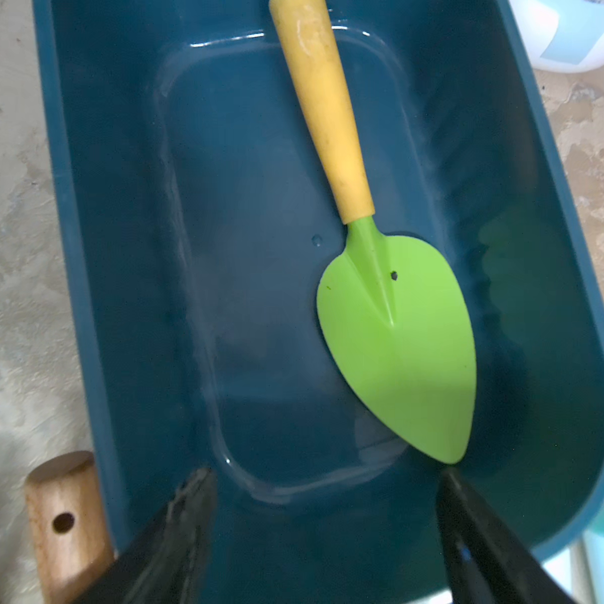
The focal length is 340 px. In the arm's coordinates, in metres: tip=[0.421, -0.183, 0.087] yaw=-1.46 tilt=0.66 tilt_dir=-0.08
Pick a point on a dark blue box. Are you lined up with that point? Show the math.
Dark blue box: pixel (73, 262)
Where the gripper would land if lowered vertically: (314, 434)
Gap right in the picture ~ -0.077 m
Gap up in the picture ~ 0.059 m
Picture right, in the arm's axes = (cos(yaw), sin(yaw)) = (cos(-1.46), sin(-1.46)) = (0.111, -0.994)
Picture up, in the arm's axes = (-sin(yaw), cos(yaw)) = (0.994, 0.111)
Move = gap right * picture right + gap up * picture up = -0.077 * (0.111, -0.994) + 0.059 * (0.994, 0.111) = (0.050, 0.083) m
Goal = tip + move = (0.421, -0.183) + (0.050, 0.083) = (0.471, -0.100) m
Length of the move = sqrt(0.050**2 + 0.083**2) = 0.097 m
Lined up (within 0.02 m)? 0.097 >= 0.02, so no
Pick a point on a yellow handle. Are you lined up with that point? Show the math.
Yellow handle: pixel (327, 116)
Where the gripper would land if lowered vertically: (314, 434)
Gap right in the picture ~ 0.001 m
Gap up in the picture ~ 0.129 m
Picture right, in the arm's axes = (cos(yaw), sin(yaw)) = (cos(-1.46), sin(-1.46)) = (0.111, -0.994)
Picture up, in the arm's axes = (-sin(yaw), cos(yaw)) = (0.994, 0.111)
Move = gap right * picture right + gap up * picture up = 0.001 * (0.111, -0.994) + 0.129 * (0.994, 0.111) = (0.128, 0.013) m
Goal = tip + move = (0.421, -0.183) + (0.128, 0.013) = (0.549, -0.170) m
Length of the move = sqrt(0.128**2 + 0.013**2) = 0.129 m
Lined up (within 0.02 m)? 0.129 >= 0.02, so no
